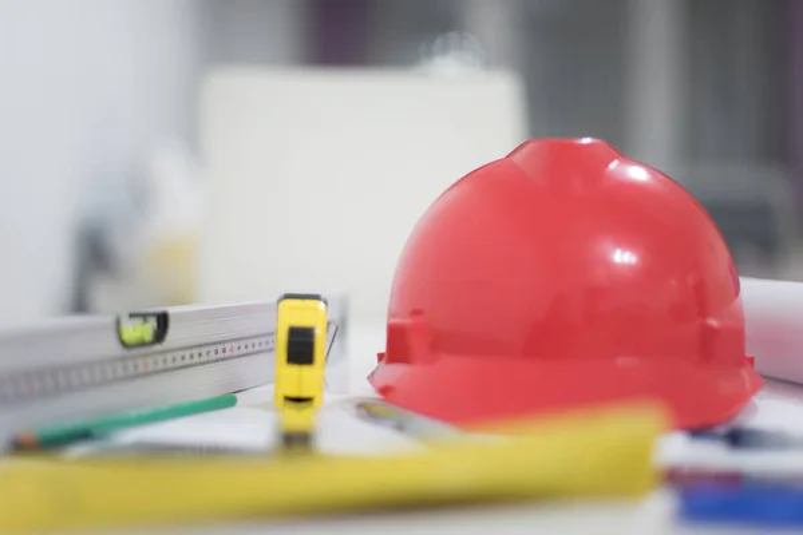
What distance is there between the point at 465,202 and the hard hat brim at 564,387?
Approximately 149 mm.
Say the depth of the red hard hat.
Approximately 850 mm.
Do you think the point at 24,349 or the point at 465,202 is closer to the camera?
The point at 24,349.
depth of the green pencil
Approximately 798 mm.
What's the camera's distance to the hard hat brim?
Approximately 846 mm.
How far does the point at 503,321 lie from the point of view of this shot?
Approximately 863 mm.
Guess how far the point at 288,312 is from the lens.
Approximately 896 mm.
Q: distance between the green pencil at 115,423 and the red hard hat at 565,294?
Approximately 286 mm.
